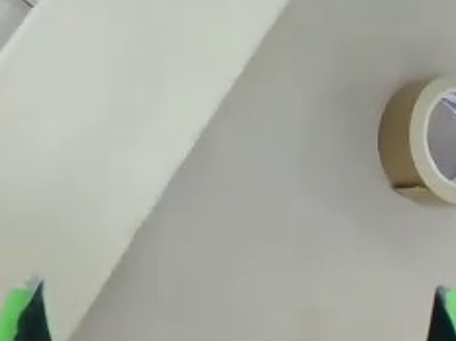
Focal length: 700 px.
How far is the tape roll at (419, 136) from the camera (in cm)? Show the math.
Real size ≈ 10.2 cm
Edge pixels: (440, 201), (450, 76)
Size in pixels = √((450 - 440)² + (201 - 76)²) = 125 px
Depth = focal length × real size / size in pixels = 700 × 10.2 / 125 = 57.1 cm
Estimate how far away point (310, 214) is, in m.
0.55
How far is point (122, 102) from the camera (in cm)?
40.5
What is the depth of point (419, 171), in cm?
52.9
